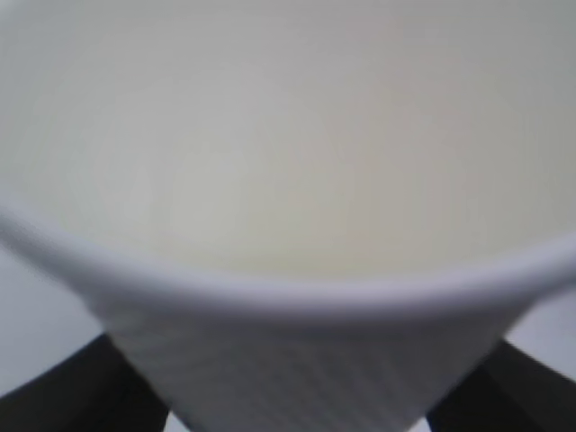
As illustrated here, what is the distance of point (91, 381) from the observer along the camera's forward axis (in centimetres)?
7.1

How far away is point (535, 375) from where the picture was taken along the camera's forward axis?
2.86 inches

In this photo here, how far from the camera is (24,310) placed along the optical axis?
1.161 feet

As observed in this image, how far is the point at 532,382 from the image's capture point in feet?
0.232

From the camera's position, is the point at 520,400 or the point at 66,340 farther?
the point at 66,340

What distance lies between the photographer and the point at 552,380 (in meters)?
0.071

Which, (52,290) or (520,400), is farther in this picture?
(52,290)

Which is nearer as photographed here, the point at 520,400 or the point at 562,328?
the point at 520,400

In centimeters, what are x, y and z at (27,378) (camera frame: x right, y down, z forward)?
(-18.0, 12.2, 30.9)

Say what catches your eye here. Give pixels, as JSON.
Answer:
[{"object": "cup", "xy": [288, 180]}]

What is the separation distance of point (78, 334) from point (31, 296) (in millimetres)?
64

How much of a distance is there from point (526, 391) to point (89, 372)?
0.229 ft

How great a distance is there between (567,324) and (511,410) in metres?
0.297

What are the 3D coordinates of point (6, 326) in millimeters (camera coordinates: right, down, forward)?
(-216, 96, 343)

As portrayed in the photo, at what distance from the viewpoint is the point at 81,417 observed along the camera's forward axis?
0.211 feet

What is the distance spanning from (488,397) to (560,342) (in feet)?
0.922

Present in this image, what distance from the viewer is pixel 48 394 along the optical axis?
67mm

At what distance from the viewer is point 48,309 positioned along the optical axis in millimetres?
354
